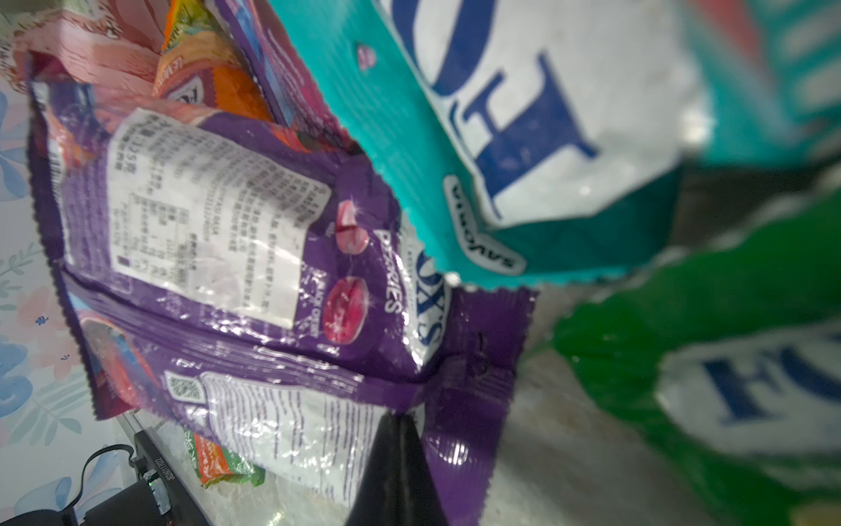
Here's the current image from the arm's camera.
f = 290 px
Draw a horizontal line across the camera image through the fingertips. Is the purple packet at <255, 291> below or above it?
Above.
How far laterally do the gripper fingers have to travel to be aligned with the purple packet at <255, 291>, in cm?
Left 3.6 centimetres.
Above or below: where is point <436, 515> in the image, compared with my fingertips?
Below.
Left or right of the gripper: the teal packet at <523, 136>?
Right.
